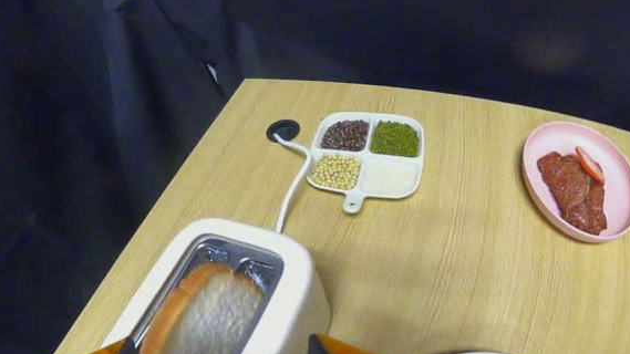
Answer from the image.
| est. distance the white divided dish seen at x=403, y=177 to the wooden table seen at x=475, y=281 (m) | 0.18 |
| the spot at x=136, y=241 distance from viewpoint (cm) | 49 |
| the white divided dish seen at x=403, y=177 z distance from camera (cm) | 47 |
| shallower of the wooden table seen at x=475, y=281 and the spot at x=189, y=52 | wooden table seen at x=475, y=281 |
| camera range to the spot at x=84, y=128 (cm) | 72 |
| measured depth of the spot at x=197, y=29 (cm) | 81 |
